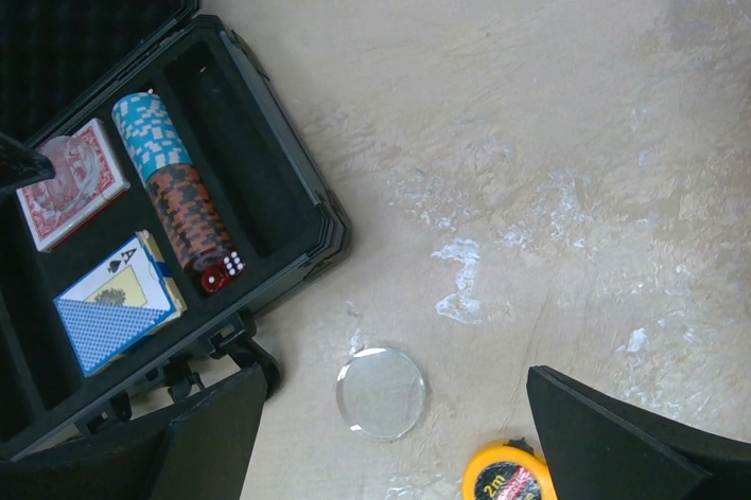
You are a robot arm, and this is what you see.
How far to the side of the end effector does the yellow tape measure lie?
Answer:
Close to 67 millimeters right.
Along the direction of approach, how far does the yellow tape measure lie ahead of the tips?
Answer:
The yellow tape measure: 31 millimeters.
